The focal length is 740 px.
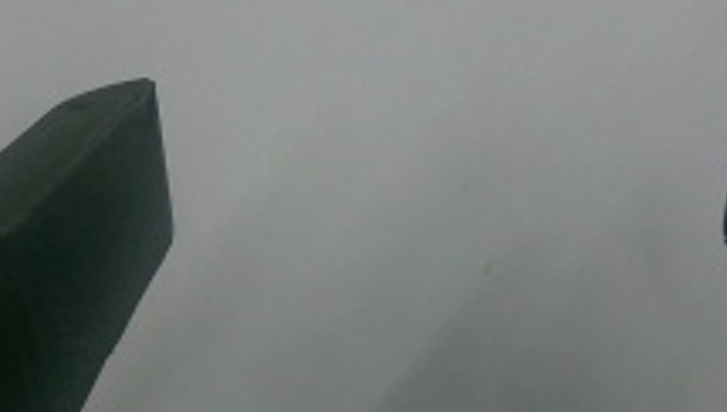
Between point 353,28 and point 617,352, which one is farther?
point 353,28

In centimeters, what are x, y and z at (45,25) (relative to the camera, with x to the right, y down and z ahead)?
(-9.1, -5.2, 21.2)

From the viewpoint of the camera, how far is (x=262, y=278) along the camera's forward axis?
0.15 meters

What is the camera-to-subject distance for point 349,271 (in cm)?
14.8

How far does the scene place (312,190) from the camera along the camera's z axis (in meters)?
0.16

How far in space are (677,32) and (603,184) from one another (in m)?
0.04

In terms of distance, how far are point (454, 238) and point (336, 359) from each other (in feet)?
0.11

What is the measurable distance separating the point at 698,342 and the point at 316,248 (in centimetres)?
7.4

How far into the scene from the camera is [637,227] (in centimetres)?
13.8

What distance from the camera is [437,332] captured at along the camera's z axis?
5.42 inches

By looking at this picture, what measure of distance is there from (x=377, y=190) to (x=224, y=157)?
0.126 ft

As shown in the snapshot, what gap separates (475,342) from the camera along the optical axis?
0.442ft

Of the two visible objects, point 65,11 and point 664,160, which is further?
point 65,11

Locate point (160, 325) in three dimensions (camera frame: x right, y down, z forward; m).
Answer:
(-0.040, 0.024, 0.153)

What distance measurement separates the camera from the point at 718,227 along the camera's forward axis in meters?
0.14

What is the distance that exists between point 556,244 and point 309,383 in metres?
0.05

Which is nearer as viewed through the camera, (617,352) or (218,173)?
(617,352)

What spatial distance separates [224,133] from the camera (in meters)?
0.17

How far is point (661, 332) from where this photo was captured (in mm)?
127

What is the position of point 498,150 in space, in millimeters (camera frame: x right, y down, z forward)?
(29, -12, 154)

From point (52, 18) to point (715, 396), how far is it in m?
0.19
